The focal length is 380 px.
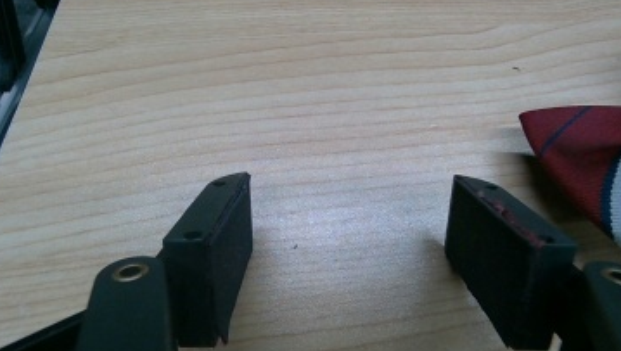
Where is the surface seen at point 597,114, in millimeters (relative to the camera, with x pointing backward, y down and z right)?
(-109, -18, 85)

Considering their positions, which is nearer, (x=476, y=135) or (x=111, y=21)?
(x=476, y=135)

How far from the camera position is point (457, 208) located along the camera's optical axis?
89 mm

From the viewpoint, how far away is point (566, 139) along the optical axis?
0.107m

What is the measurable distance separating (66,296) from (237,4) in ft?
0.429

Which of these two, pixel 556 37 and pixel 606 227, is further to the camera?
pixel 556 37

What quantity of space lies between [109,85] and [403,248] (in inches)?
4.76

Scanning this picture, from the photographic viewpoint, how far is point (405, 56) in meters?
0.149

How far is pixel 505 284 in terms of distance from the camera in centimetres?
7.1

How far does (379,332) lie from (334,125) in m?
0.069

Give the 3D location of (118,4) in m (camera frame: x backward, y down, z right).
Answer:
(-0.167, -0.076, -0.085)

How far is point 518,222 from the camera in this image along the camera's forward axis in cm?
7.1

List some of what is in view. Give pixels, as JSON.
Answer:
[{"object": "bow tie", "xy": [614, 177]}]

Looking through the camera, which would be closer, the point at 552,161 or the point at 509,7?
the point at 552,161

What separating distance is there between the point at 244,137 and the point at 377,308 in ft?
0.229

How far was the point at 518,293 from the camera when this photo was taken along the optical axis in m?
0.068

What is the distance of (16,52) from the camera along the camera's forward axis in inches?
43.70

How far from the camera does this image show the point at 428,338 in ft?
0.316
